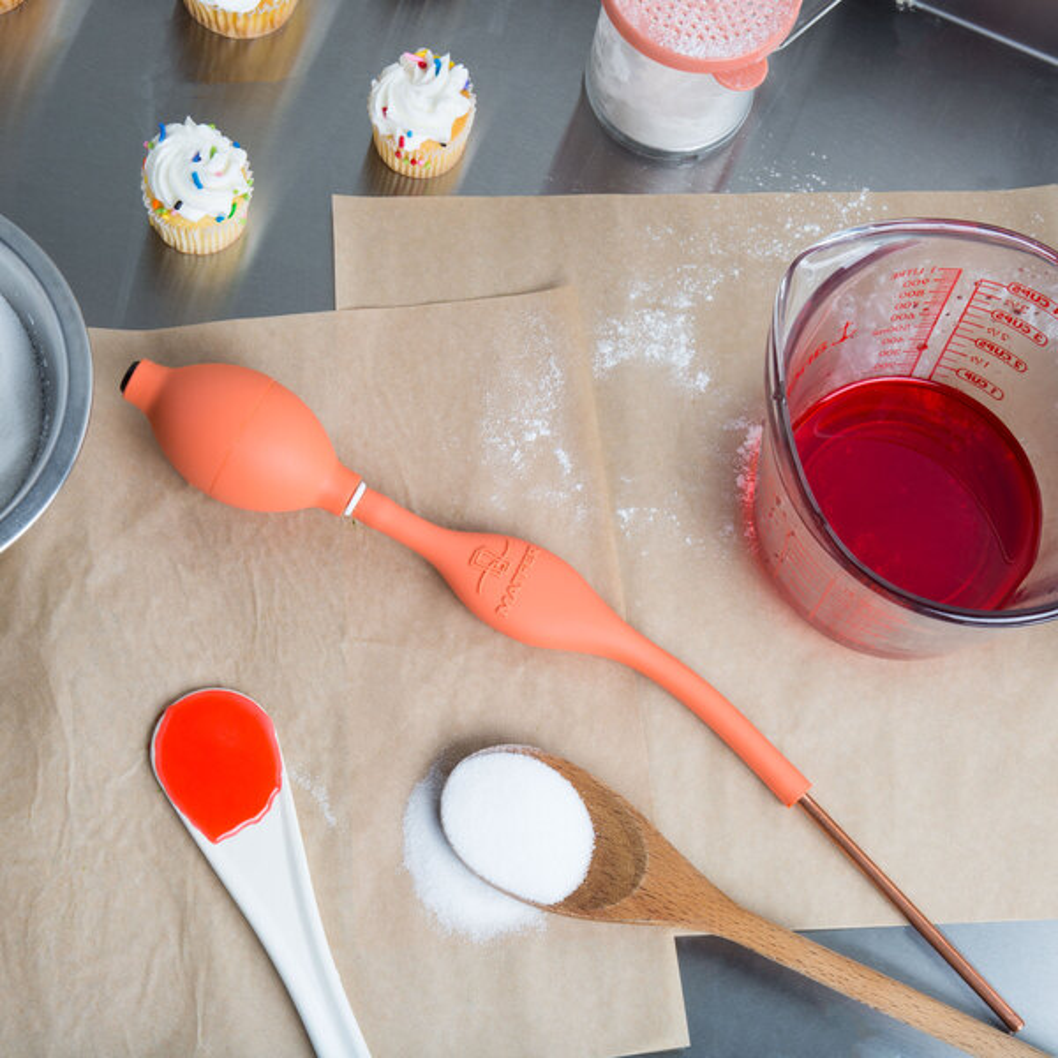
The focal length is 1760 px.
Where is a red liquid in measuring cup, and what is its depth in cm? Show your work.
Position in the image: (924, 489)
Opposite edges: (820, 401), (1023, 575)
Size in the image = sqrt((1023 - 820)^2 + (575 - 401)^2) = 267 px
Actual size ≈ 11.2 cm
Depth = focal length * actual size / size in the image = 1760 * 11.2 / 267 = 73.8 cm
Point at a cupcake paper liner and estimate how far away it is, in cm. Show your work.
Position in the image: (198, 230)
Opposite edges: (147, 217), (240, 233)
Size in the image = sqrt((240 - 147)^2 + (233 - 217)^2) = 94 px
Actual size ≈ 4.1 cm
Depth = focal length * actual size / size in the image = 1760 * 4.1 / 94 = 76.8 cm
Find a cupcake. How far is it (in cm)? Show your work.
Position in the image: (196, 187)
Opposite edges: (182, 124), (210, 253)
Size in the image = sqrt((210 - 182)^2 + (253 - 124)^2) = 132 px
Actual size ≈ 5.6 cm
Depth = focal length * actual size / size in the image = 1760 * 5.6 / 132 = 74.7 cm
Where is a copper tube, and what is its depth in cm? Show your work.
Position in the image: (912, 914)
Opposite edges: (803, 797), (1020, 1028)
Size in the image = sqrt((1020 - 803)^2 + (1028 - 797)^2) = 317 px
Actual size ≈ 13.0 cm
Depth = focal length * actual size / size in the image = 1760 * 13.0 / 317 = 72.2 cm
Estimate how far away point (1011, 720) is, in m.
0.745
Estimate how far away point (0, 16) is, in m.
0.805
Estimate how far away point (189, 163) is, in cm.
74.2
